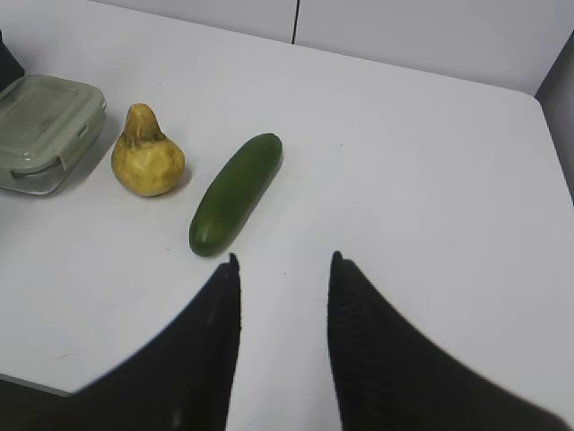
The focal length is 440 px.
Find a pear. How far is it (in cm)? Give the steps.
Position in the image: (147, 154)
Opposite edges: (123, 129), (169, 191)
Span in the image = √((169 − 123)² + (191 − 129)²) = 77 px
Real span ≈ 7.4 cm
Depth = focal length × real span / span in the image = 440 × 7.4 / 77 = 42.3 cm
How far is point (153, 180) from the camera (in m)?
0.430
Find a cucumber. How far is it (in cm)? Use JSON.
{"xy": [236, 192], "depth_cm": 43.0}
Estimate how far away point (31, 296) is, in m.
0.374
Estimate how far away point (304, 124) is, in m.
0.576
